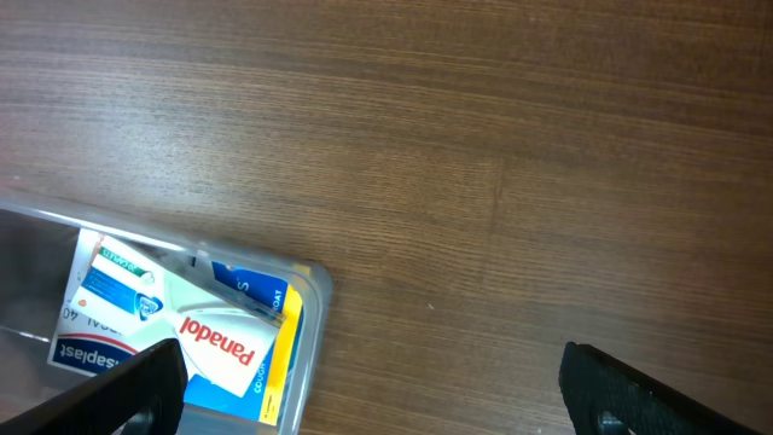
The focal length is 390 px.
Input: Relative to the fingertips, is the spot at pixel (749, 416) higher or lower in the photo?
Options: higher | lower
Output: lower
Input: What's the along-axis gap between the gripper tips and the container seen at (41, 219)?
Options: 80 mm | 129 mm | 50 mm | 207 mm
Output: 207 mm
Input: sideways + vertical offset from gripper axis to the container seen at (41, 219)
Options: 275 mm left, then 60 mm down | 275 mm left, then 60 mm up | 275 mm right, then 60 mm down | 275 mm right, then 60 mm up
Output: 275 mm left, then 60 mm down
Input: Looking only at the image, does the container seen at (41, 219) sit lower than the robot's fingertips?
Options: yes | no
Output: no
